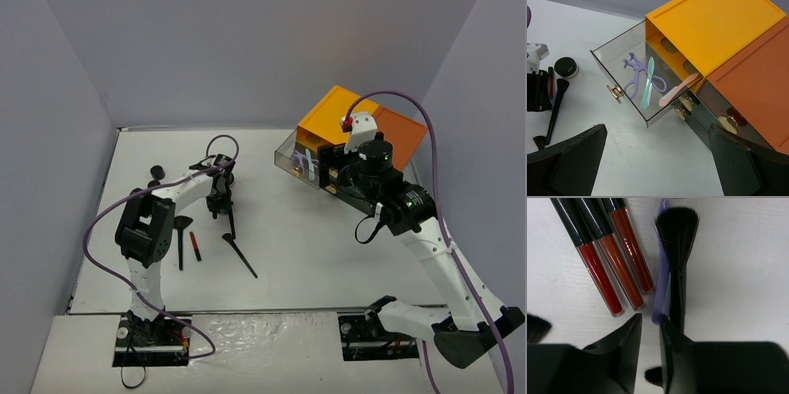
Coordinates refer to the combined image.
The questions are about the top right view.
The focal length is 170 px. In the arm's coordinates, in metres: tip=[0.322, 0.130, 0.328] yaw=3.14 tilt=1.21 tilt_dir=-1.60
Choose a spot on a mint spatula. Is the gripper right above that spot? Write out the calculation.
Mint spatula: pixel (647, 85)
Where the gripper would land: (650, 154)
Error right in the picture ≈ -0.009 m
Error up in the picture ≈ 0.118 m
Picture right, in the arm's axes = (cos(yaw), sin(yaw)) = (cos(3.14), sin(3.14)) = (-1.000, 0.002)
Picture up, in the arm's axes = (-sin(yaw), cos(yaw)) = (-0.002, -1.000)
Move = error right * picture right + error up * picture up = -0.009 * (-1.000, 0.002) + 0.118 * (-0.002, -1.000) = (0.009, -0.118) m
Goal = tip + move = (0.322, 0.130) + (0.009, -0.118) = (0.331, 0.012) m
Length of the move = sqrt(0.009^2 + (-0.118)^2) = 0.118 m
Lined up (within 0.02 m)? 0.118 >= 0.02, so no
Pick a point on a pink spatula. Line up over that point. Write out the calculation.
Pink spatula: pixel (675, 90)
Where the gripper would land: (650, 154)
Error right in the picture ≈ 0.046 m
Error up in the picture ≈ 0.109 m
Picture right, in the arm's axes = (cos(yaw), sin(yaw)) = (cos(3.14), sin(3.14)) = (-1.000, 0.002)
Picture up, in the arm's axes = (-sin(yaw), cos(yaw)) = (-0.002, -1.000)
Move = error right * picture right + error up * picture up = 0.046 * (-1.000, 0.002) + 0.109 * (-0.002, -1.000) = (-0.046, -0.109) m
Goal = tip + move = (0.322, 0.130) + (-0.046, -0.109) = (0.276, 0.021) m
Length of the move = sqrt((-0.046)^2 + (-0.109)^2) = 0.118 m
Lined up before moving (within 0.02 m)? 0.118 >= 0.02, so no
